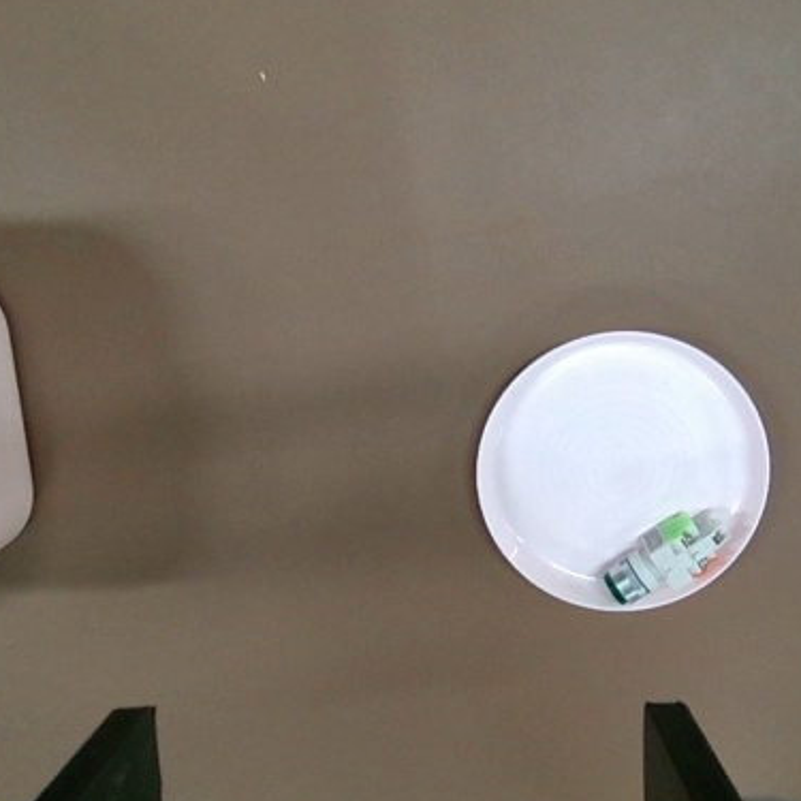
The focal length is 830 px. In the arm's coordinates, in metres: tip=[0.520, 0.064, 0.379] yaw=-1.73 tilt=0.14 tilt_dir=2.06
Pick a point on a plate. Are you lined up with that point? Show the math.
Plate: pixel (624, 432)
Going straight down, the gripper lands at: (495, 399)
Error right in the image ≈ 0.083 m
Error up in the image ≈ -0.024 m
Image right, in the arm's axes = (cos(yaw), sin(yaw)) = (cos(-1.73), sin(-1.73)) = (-0.159, -0.987)
Image up, in the arm's axes = (-sin(yaw), cos(yaw)) = (0.987, -0.159)
Move = error right × image right + error up × image up = 0.083 × (-0.159, -0.987) + (-0.024) × (0.987, -0.159) = (-0.037, -0.078) m
New position = tip + move = (0.520, 0.064) + (-0.037, -0.078) = (0.483, -0.014) m
Length of the move = √((-0.037)² + (-0.078)²) = 0.086 m
Lined up (within 0.02 m)? 0.086 ≥ 0.02, so no
